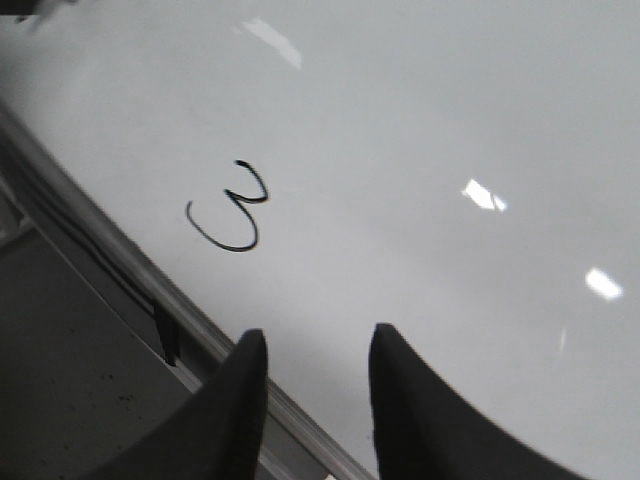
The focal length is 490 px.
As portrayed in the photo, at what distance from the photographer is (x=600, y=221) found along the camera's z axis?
0.852 feet

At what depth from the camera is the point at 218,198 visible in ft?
1.164

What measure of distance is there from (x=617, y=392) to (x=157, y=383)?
1053 mm

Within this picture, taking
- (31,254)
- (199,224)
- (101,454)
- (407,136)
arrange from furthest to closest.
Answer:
(31,254) → (101,454) → (199,224) → (407,136)

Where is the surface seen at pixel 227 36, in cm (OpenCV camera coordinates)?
(-6.6, -13.2, 33.6)

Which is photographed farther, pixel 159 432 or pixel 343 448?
pixel 343 448

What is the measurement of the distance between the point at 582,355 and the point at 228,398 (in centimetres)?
25.0

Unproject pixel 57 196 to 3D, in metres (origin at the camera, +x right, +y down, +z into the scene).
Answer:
(-0.226, -0.028, 0.418)

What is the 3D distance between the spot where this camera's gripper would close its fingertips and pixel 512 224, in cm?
19.5

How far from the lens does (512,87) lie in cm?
26.9

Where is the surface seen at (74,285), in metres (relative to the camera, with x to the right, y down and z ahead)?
(-0.614, 0.137, 1.214)

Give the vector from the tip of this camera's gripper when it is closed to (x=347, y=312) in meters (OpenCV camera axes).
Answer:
(0.015, 0.023, 0.208)

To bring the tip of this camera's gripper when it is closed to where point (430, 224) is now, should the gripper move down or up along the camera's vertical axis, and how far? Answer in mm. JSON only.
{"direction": "up", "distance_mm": 35}

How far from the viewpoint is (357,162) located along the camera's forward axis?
1.013ft

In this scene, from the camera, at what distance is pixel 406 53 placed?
0.289 metres

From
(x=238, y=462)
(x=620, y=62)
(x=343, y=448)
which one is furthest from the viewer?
(x=343, y=448)

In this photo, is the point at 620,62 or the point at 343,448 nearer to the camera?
the point at 620,62

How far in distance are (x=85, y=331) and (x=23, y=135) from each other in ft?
2.827

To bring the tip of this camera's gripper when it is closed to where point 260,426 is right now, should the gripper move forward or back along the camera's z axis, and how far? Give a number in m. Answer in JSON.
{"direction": "back", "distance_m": 0.023}

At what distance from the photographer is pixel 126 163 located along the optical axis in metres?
0.385

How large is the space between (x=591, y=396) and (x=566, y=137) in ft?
0.467

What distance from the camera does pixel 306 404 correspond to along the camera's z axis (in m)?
0.348

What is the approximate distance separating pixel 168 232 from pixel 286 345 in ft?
0.413

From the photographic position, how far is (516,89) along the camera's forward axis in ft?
0.880

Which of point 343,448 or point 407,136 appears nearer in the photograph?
point 407,136

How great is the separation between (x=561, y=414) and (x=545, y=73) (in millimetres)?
189

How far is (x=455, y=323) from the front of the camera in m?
0.297
